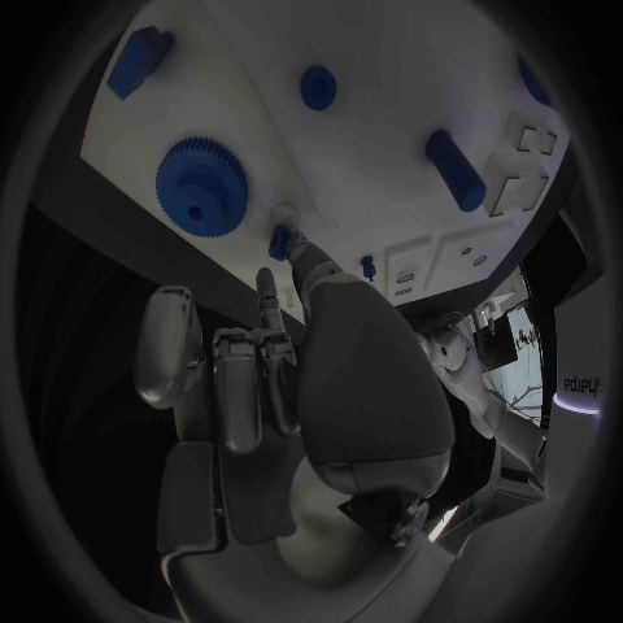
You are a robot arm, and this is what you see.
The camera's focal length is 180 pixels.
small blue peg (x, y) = (279, 242)
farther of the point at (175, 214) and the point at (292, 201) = point at (292, 201)
